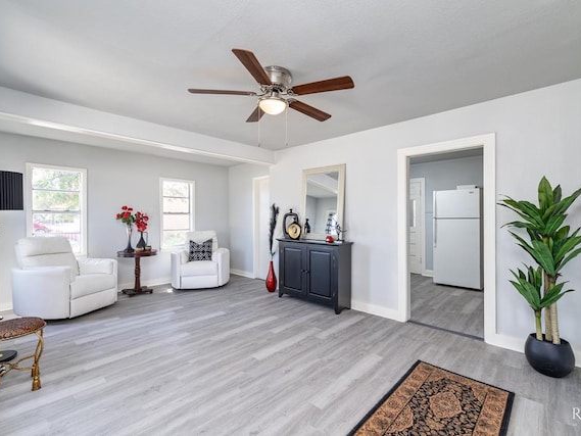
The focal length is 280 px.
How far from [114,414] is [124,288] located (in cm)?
373

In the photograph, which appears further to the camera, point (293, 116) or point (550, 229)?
point (293, 116)

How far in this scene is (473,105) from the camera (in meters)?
3.07

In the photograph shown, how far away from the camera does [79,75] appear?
2.44 m

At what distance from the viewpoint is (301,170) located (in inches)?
190

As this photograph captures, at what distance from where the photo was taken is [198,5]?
1.63 meters

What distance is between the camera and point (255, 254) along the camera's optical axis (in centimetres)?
617

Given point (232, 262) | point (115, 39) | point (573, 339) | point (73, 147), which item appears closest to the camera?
point (115, 39)

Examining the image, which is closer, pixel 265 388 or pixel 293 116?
pixel 265 388

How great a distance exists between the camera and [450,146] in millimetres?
3223

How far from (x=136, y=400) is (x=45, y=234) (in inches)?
149

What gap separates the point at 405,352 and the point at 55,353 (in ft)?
11.2

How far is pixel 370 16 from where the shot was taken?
67.1 inches

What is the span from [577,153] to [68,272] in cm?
564

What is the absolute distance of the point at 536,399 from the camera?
2.06 metres

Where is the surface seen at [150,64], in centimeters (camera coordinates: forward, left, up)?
(228, 112, 123)

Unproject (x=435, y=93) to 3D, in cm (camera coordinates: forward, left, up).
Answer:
(278, -143, 122)

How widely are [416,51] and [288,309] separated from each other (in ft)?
11.0

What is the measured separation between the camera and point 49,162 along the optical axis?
175 inches

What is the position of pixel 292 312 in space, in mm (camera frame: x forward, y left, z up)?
(3921, -30, -1315)

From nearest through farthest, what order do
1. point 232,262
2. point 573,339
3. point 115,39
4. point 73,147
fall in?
point 115,39 < point 573,339 < point 73,147 < point 232,262

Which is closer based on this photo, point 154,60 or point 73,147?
point 154,60

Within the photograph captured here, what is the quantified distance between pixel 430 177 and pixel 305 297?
406cm
